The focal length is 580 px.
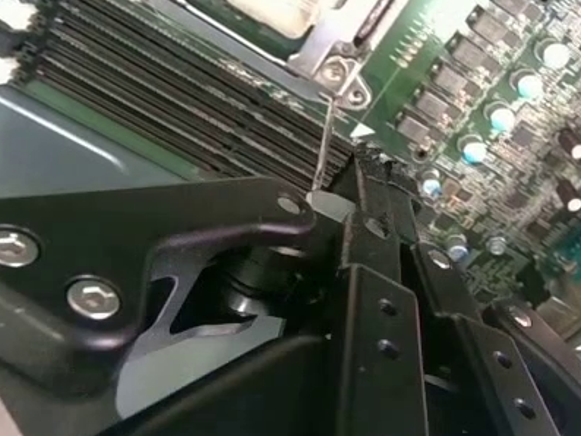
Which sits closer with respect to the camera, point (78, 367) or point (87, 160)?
point (78, 367)

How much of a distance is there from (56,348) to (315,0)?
143 millimetres

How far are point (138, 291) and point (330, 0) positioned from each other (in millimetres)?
133

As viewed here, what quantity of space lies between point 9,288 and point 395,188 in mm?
101

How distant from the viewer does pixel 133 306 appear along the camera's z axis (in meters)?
0.073

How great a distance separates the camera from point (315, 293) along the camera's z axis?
0.112 metres

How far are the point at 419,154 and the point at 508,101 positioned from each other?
3.6 centimetres

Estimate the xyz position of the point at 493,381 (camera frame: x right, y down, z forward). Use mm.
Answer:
(30, 24, 84)

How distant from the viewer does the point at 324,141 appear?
0.206 m

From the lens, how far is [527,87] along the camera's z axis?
18.5 centimetres

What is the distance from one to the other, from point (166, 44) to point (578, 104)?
14.3 centimetres

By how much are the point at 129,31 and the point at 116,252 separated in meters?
0.136

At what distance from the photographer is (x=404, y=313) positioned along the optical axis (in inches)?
3.60

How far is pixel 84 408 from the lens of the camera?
70 millimetres

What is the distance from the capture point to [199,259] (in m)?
0.095

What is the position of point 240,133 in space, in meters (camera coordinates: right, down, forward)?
(-0.018, -0.030, 0.212)

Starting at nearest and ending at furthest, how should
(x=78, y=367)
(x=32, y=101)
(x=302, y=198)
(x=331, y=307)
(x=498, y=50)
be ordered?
(x=78, y=367), (x=331, y=307), (x=302, y=198), (x=498, y=50), (x=32, y=101)

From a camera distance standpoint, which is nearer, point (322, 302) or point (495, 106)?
point (322, 302)

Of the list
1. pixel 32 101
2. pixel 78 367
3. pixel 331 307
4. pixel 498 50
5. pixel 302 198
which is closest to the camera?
pixel 78 367

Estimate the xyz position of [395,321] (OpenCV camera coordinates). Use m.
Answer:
(0.016, 0.016, 0.089)

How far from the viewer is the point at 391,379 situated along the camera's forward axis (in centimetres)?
7.6

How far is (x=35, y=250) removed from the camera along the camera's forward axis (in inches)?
2.92

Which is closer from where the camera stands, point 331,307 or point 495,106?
point 331,307
